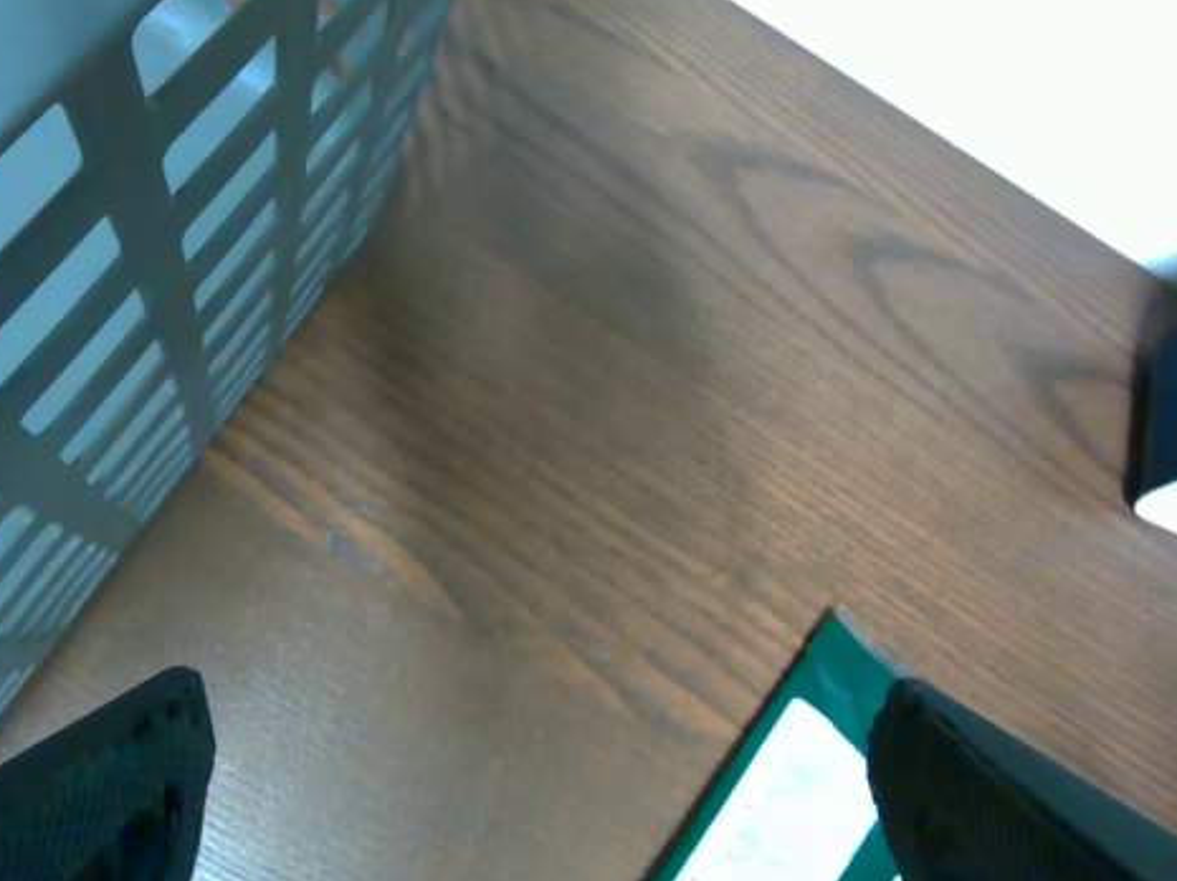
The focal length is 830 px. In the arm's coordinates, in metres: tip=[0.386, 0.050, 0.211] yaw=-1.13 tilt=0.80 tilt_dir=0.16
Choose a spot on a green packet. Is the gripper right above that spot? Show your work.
Green packet: pixel (778, 826)
Where the gripper would land: (367, 702)
Gap right in the picture ≈ 0.160 m
Gap up in the picture ≈ -0.047 m
Picture right, in the arm's axes = (cos(yaw), sin(yaw)) = (cos(-1.13), sin(-1.13)) = (0.427, -0.904)
Picture up, in the arm's axes = (-sin(yaw), cos(yaw)) = (0.904, 0.427)
Move = gap right × picture right + gap up × picture up = 0.160 × (0.427, -0.904) + (-0.047) × (0.904, 0.427) = (0.026, -0.165) m
New position = tip + move = (0.386, 0.050) + (0.026, -0.165) = (0.412, -0.115) m
Distance to move = √(0.026² + (-0.165)²) = 0.167 m
Lined up (within 0.02 m)? 0.167 ≥ 0.02, so no
